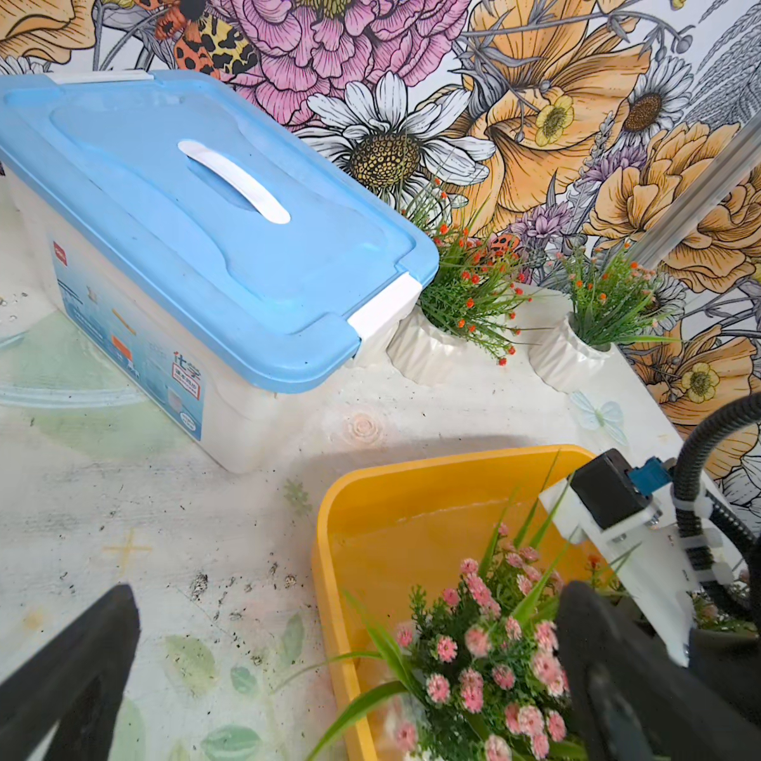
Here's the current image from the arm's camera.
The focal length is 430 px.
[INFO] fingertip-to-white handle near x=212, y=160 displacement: left 11.4cm, up 7.2cm and forward 31.8cm
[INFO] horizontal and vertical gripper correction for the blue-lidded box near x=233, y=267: left 7.9cm and up 1.6cm
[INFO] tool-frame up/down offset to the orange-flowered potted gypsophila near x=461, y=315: down 7.4cm
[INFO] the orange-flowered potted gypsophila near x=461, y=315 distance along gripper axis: 37.6cm
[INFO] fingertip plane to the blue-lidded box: 21.7cm
